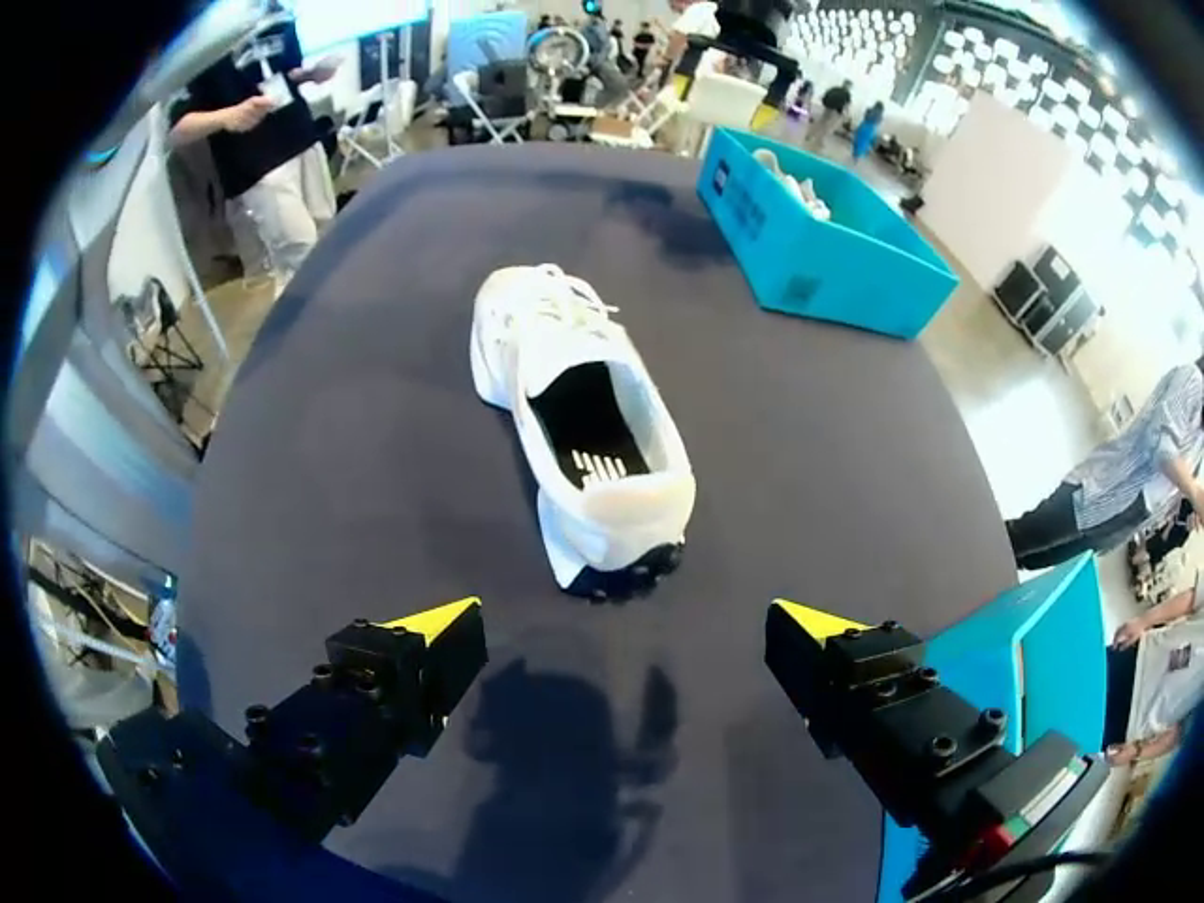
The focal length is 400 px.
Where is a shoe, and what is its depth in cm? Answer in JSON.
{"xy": [554, 362], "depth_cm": 20.2}
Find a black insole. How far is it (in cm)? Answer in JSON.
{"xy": [578, 412], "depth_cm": 26.8}
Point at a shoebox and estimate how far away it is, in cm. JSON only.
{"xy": [858, 268], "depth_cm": 37.4}
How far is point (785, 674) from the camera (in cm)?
9.3
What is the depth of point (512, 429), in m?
0.31
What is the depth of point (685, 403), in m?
0.35
